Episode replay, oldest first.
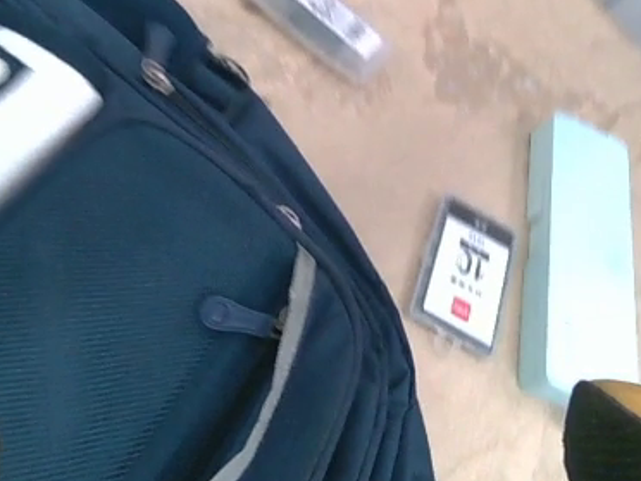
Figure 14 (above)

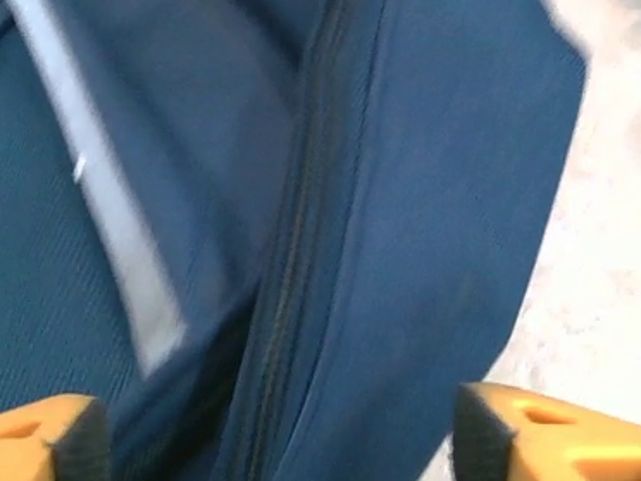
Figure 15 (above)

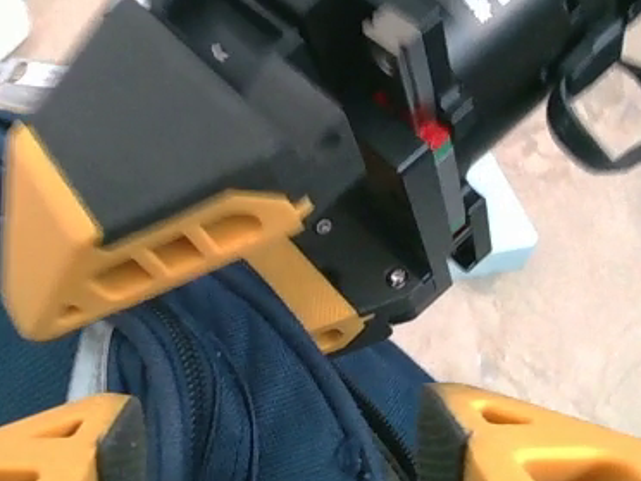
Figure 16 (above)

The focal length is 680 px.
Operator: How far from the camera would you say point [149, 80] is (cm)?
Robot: 11.9 centimetres
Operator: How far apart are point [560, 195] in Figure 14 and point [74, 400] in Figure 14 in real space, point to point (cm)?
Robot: 34.0 centimetres
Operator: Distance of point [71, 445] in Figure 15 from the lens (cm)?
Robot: 8.2 centimetres
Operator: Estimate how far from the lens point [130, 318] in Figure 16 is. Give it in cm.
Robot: 17.2 centimetres
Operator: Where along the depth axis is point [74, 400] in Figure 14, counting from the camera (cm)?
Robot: 21.3 centimetres
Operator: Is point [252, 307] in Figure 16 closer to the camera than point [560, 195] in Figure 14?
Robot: yes
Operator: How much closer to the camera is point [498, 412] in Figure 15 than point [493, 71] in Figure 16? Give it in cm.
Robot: 5.9 centimetres
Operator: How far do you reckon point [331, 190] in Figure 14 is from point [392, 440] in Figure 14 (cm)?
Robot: 16.0 centimetres
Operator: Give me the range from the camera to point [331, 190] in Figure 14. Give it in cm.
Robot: 40.1 centimetres
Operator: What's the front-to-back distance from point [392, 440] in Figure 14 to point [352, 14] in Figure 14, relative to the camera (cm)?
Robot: 15.0 centimetres
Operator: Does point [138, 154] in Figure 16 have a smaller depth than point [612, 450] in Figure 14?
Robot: no
